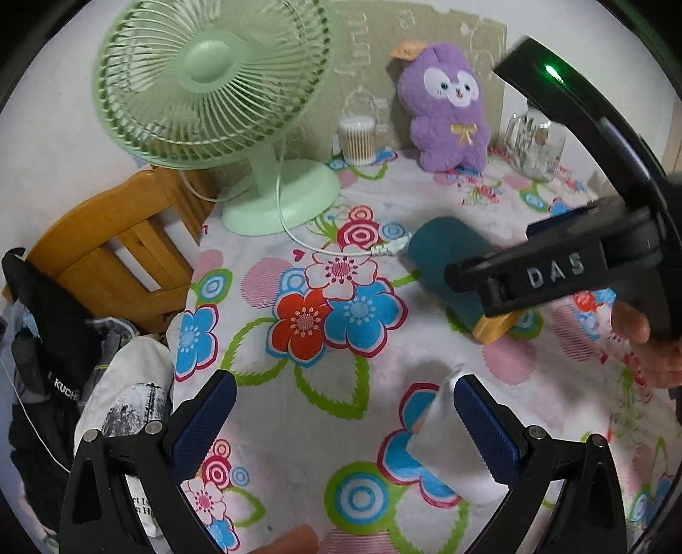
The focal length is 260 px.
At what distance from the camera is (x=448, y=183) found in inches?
12.95

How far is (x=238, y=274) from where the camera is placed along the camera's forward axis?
10.71 inches

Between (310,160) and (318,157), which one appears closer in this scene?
(310,160)

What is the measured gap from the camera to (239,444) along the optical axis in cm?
17.0

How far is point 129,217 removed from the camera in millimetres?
349

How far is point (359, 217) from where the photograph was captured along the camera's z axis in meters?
0.301

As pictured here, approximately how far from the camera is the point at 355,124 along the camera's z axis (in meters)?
0.328

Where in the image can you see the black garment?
(60, 383)

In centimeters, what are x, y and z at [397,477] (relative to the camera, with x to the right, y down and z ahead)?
(3.7, 12.4, 14.6)

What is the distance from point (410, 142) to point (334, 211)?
23.2 cm

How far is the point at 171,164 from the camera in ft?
0.597

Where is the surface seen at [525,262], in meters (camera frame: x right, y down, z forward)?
(0.074, -0.014, 0.087)

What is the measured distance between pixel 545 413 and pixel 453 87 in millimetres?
402

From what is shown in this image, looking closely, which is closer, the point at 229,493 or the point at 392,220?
the point at 229,493

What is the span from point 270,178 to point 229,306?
0.569ft

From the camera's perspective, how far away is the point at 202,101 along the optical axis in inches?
5.26

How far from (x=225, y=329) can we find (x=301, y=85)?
23.6 cm

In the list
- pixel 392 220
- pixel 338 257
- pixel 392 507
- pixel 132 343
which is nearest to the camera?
pixel 392 507
